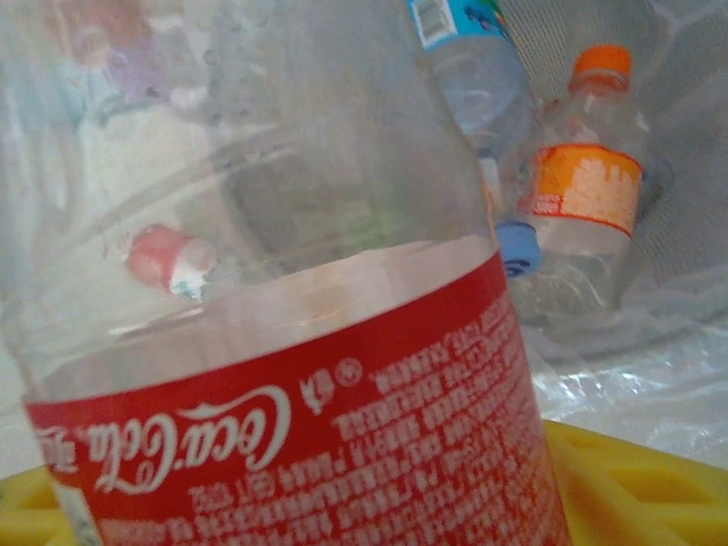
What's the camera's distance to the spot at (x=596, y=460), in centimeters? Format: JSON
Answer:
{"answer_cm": 7.0}
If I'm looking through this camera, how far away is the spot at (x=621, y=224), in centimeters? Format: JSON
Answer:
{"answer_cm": 22.1}
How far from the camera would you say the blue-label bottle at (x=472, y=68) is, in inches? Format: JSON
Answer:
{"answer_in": 9.2}
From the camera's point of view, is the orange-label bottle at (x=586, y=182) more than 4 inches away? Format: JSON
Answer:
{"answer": true}
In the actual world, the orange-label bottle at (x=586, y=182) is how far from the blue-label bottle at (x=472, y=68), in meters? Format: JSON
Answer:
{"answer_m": 0.083}
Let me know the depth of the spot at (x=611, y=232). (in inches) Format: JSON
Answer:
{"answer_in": 8.7}
